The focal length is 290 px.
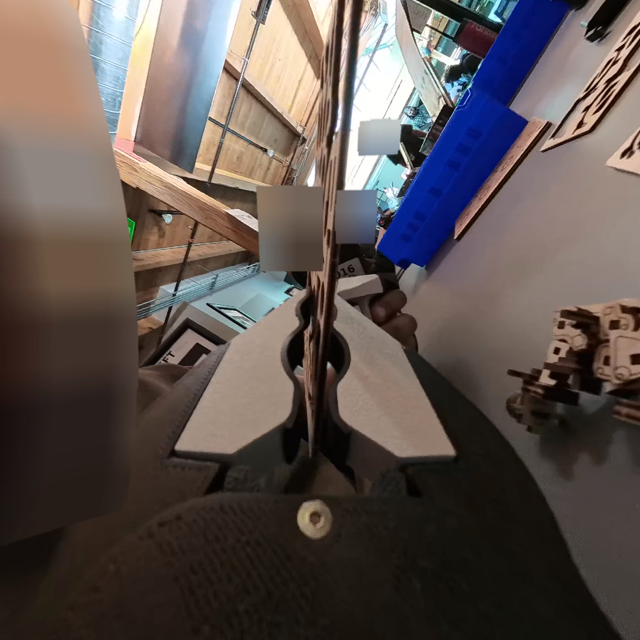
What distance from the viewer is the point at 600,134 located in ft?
0.755

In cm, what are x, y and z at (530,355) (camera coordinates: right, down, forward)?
(12.1, 2.0, 17.2)

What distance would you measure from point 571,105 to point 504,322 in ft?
0.899

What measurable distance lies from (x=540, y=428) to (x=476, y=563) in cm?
11.0

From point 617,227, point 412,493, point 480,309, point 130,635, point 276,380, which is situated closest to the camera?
point 130,635

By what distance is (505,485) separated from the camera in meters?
0.059

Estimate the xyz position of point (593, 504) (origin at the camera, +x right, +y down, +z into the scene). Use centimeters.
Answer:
(9.4, 6.4, 10.3)

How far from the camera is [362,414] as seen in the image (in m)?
0.073

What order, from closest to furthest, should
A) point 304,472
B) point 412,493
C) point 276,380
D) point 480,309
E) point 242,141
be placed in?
point 412,493 → point 276,380 → point 480,309 → point 304,472 → point 242,141

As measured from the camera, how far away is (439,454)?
0.213ft

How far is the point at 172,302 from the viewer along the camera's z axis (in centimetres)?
411.0

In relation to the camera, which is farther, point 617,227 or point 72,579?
point 617,227

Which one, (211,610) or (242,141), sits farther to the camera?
(242,141)

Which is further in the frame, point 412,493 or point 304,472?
point 304,472

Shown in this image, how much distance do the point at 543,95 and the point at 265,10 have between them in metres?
3.906

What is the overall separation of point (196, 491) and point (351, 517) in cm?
3.0

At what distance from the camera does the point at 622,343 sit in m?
0.090

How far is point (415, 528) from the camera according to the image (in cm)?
4.9

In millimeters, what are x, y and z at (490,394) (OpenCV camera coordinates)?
(107, 47, 187)

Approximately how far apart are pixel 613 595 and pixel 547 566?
72 mm

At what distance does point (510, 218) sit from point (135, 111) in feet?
9.354

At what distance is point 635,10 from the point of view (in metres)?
0.294

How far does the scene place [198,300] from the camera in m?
4.657
